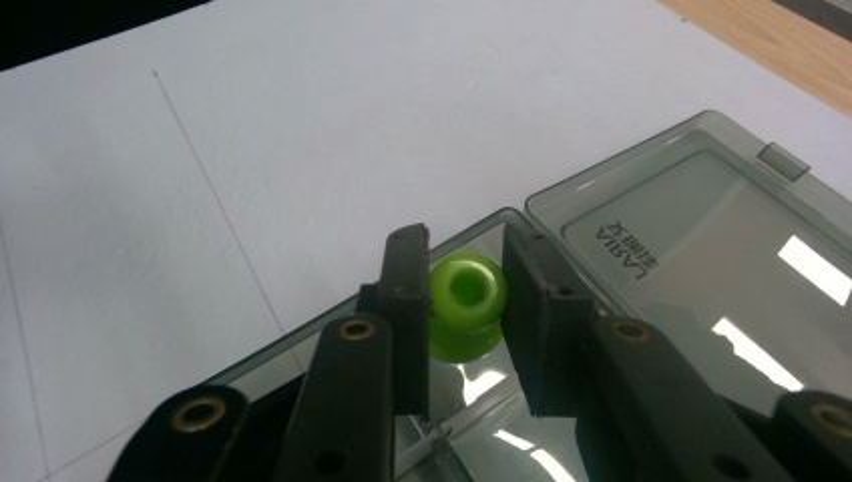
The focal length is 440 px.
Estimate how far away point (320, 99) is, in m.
0.249
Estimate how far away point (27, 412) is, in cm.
16.6
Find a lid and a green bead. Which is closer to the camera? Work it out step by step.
Lid: at (700, 227), depth ~ 19.9 cm
Green bead: at (469, 280), depth ~ 10.3 cm
Comparison: 10.3 < 19.9
Answer: green bead
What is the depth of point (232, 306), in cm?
18.6
